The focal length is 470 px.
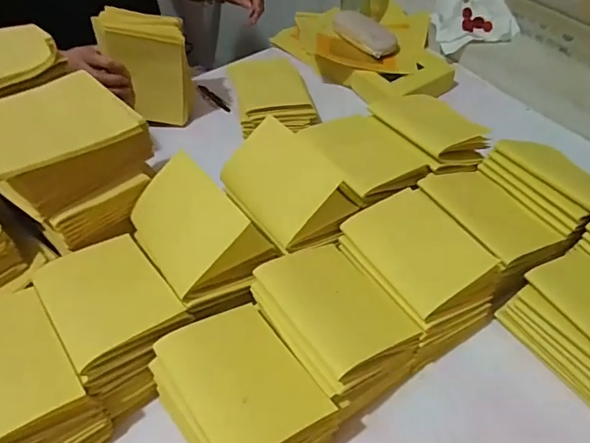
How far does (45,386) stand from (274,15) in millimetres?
1526

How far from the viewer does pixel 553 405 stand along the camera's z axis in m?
0.50

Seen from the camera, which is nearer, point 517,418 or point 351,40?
point 517,418

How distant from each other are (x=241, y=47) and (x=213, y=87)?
1.04 meters

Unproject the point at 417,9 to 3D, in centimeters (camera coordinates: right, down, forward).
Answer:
(27.6, -47.1, 102.8)

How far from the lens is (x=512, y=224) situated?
0.60 meters

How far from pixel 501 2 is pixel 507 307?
2.262 ft

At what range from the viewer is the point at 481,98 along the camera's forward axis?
2.857 ft

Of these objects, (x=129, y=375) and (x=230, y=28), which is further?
(x=230, y=28)

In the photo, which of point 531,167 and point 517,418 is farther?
point 531,167

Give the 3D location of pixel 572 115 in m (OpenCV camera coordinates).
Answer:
(0.500, -0.190, 0.804)

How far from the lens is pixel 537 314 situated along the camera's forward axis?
0.51 m

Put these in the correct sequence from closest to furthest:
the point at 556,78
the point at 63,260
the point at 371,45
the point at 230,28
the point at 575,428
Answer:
the point at 575,428, the point at 63,260, the point at 556,78, the point at 371,45, the point at 230,28

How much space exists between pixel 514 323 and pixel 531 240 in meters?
0.11

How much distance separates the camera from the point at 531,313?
0.52 meters

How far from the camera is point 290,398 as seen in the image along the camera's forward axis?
450 mm

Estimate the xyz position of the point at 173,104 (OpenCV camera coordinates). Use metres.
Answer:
(-0.208, -0.206, 0.854)

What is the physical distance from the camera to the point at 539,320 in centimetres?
51.6

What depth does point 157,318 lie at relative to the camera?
1.749 feet

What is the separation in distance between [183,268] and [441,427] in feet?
1.26

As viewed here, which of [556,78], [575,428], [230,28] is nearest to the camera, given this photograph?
[575,428]

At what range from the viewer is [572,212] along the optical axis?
1.851 feet

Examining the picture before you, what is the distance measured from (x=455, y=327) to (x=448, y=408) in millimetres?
121
